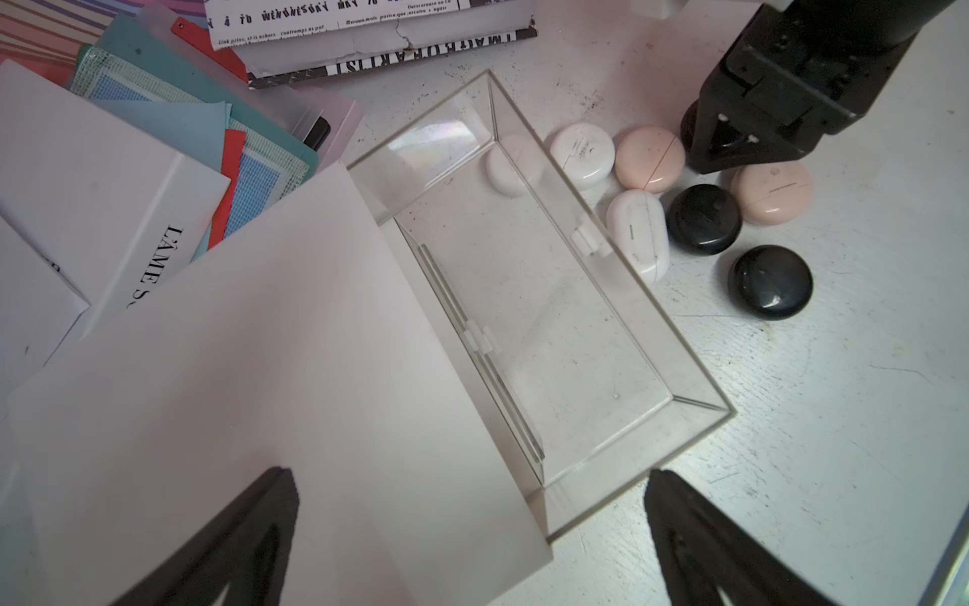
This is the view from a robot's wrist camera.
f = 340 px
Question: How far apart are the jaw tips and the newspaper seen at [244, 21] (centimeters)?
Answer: Around 33 centimeters, I'd say.

